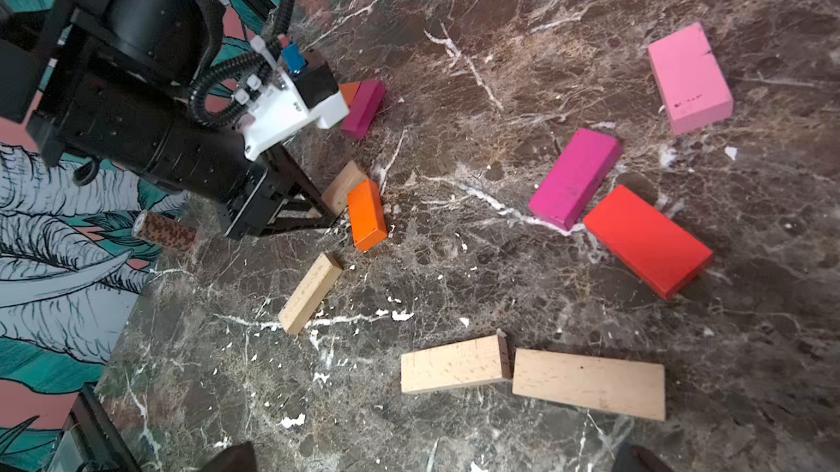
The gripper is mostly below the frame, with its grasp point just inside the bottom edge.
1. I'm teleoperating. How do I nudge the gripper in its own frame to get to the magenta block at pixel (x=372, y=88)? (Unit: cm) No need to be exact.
7 centimetres left, 6 centimetres up, 37 centimetres forward
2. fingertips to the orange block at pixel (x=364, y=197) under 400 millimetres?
Yes
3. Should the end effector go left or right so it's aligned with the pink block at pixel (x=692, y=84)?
Right
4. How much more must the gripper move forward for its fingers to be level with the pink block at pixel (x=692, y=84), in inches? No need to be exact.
7 inches
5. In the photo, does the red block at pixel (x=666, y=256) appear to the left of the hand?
No
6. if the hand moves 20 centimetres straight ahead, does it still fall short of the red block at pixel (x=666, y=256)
No
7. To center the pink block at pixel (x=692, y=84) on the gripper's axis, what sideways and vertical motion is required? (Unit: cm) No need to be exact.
15 centimetres right, 7 centimetres up
